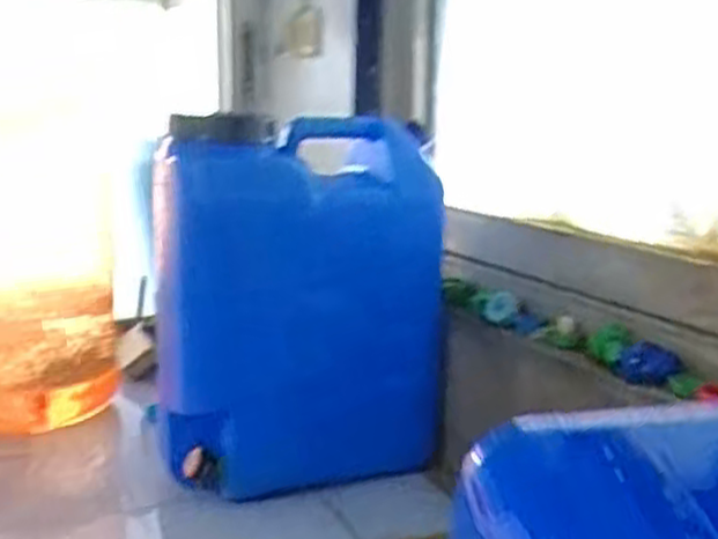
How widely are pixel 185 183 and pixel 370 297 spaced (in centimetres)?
24.4

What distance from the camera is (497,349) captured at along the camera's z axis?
3.302ft

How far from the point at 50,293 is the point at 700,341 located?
811 mm

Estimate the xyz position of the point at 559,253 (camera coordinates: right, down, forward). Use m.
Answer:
(0.215, -0.017, 0.979)

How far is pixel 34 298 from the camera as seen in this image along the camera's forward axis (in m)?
1.185

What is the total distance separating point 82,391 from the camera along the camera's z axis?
121.8 cm

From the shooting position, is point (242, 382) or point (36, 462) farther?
point (36, 462)

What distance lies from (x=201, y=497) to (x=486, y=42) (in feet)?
2.250

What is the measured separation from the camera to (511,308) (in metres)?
1.017

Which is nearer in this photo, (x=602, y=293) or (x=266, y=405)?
(x=602, y=293)

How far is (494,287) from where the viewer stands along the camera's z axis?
3.413 feet

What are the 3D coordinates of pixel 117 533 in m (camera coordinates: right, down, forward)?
(-0.264, 0.288, 0.989)

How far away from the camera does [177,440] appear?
102.1 cm

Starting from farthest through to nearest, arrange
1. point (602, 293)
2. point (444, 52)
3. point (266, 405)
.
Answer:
point (444, 52)
point (266, 405)
point (602, 293)

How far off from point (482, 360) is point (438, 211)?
179 millimetres

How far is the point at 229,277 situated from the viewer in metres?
0.991

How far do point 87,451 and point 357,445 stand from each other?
406 millimetres

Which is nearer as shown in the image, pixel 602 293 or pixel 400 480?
pixel 602 293

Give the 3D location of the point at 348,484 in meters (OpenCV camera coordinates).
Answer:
(-0.012, 0.244, 1.033)

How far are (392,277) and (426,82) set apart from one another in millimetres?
313

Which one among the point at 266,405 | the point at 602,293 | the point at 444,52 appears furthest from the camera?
the point at 444,52

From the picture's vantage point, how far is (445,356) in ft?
3.484

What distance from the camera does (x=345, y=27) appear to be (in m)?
1.423
